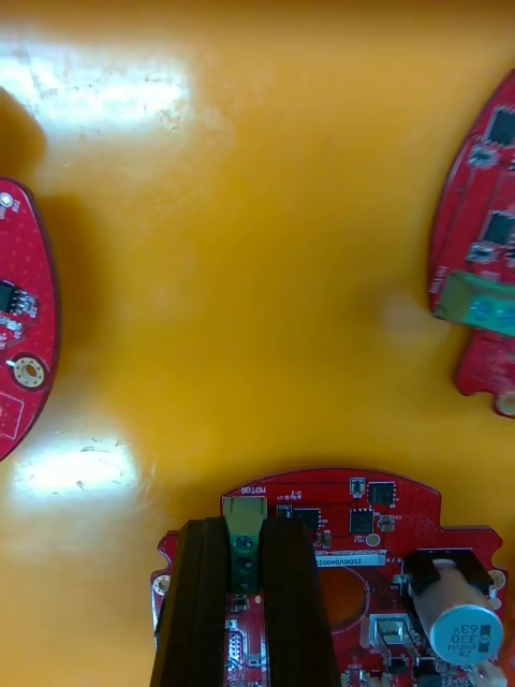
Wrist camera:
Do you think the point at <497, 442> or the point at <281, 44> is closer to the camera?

the point at <281, 44>

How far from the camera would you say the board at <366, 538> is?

0.107 m

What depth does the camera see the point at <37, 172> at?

0.082 m

